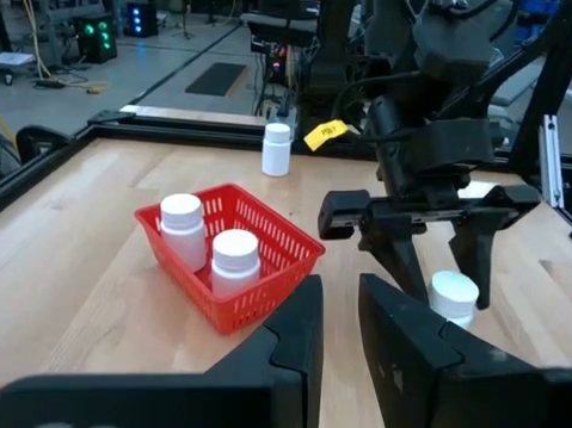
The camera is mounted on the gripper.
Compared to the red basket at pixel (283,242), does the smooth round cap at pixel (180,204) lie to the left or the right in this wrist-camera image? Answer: left
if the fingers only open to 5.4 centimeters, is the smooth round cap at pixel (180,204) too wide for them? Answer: no
